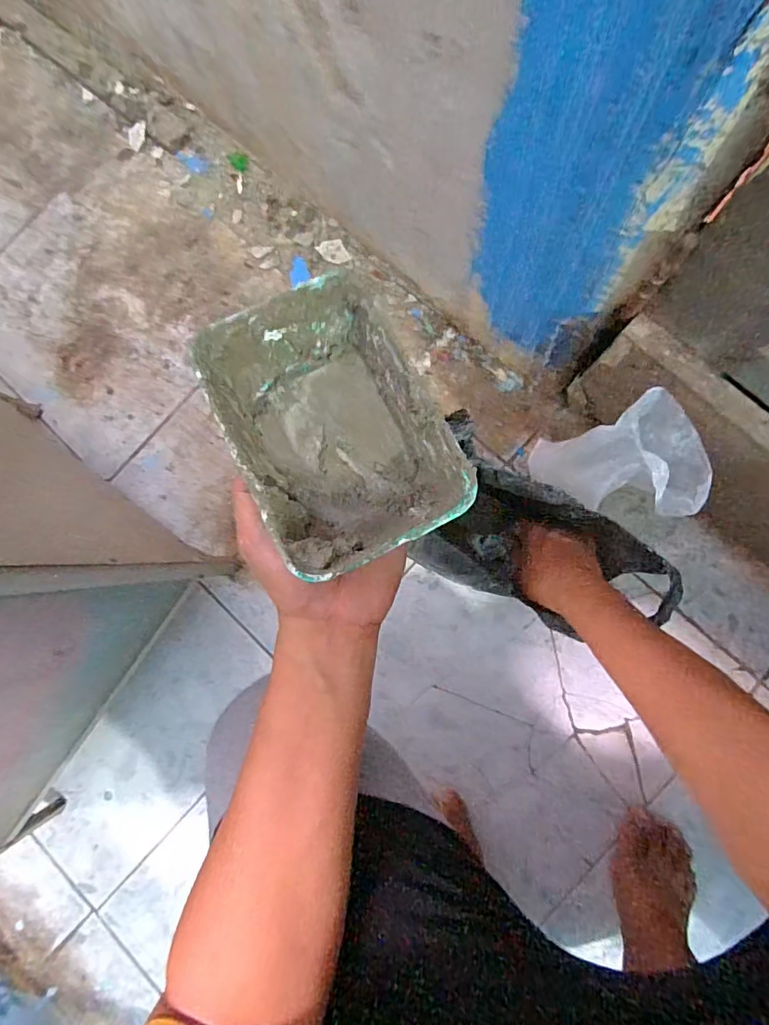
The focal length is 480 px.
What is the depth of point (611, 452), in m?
0.409
